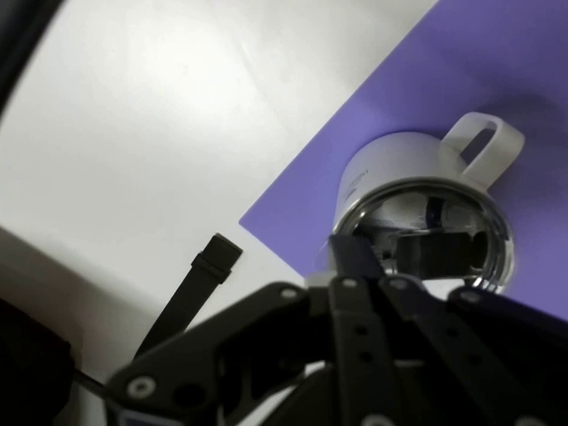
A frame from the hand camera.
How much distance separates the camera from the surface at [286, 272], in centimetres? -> Approximately 34.3 centimetres
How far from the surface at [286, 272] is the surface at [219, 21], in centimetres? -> Approximately 18.6 centimetres
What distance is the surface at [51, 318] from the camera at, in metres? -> Approximately 0.405 metres
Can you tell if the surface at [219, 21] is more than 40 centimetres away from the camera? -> Nope
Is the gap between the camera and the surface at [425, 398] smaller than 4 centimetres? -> Nope
